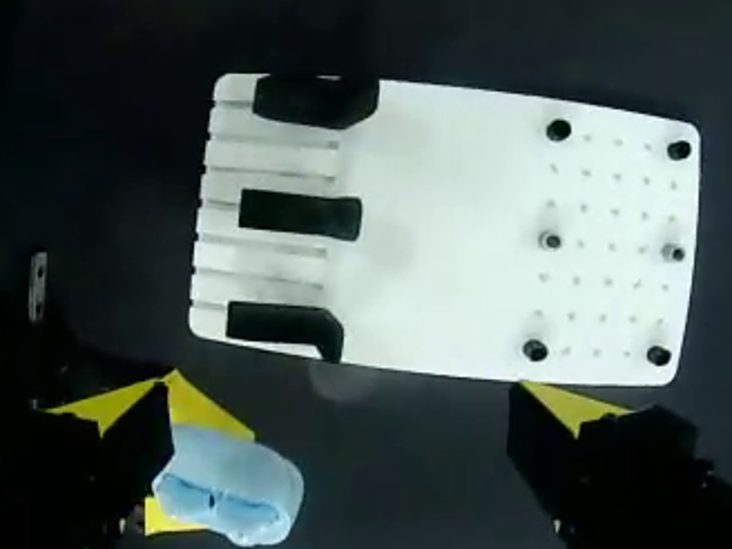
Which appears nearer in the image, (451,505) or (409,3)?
(409,3)

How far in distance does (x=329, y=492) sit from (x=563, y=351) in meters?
0.17

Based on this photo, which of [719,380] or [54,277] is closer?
[719,380]

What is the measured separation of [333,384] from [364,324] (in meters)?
0.04

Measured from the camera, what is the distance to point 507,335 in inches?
9.83

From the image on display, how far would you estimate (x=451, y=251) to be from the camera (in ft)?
0.82

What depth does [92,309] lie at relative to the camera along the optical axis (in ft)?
0.94

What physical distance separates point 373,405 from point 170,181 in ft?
0.59

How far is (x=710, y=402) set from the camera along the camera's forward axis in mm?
242

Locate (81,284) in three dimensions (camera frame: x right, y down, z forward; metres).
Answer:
(-0.196, 0.011, 0.285)

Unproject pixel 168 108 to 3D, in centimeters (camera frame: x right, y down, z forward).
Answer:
(-12.4, -10.2, 26.5)

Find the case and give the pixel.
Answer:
(226,487)

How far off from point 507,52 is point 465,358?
0.569ft

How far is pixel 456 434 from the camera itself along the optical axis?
0.26m

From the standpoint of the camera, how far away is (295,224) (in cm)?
23.9

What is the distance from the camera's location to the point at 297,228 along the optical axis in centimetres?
24.0

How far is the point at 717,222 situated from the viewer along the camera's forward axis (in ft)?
0.76
